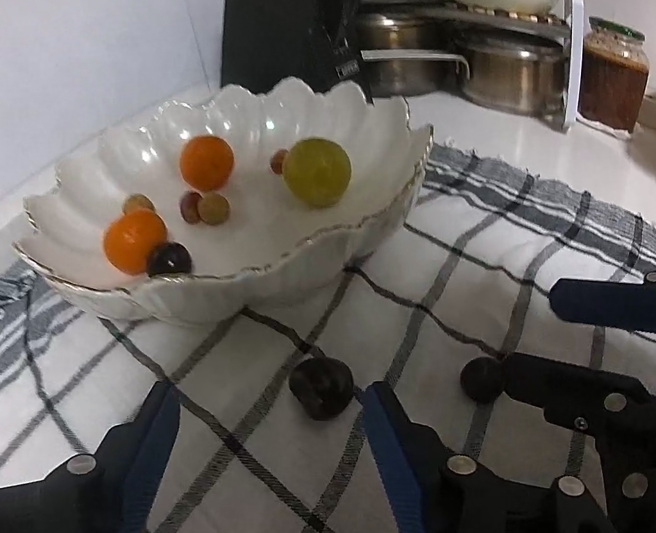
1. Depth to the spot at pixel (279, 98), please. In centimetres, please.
34.8cm
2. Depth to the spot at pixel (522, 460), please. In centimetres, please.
14.4cm
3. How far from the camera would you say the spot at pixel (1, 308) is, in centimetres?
24.0cm
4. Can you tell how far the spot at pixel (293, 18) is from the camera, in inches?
12.2in
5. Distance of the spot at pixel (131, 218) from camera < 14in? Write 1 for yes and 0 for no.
1
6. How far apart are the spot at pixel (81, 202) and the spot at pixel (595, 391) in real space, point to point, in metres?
0.339m
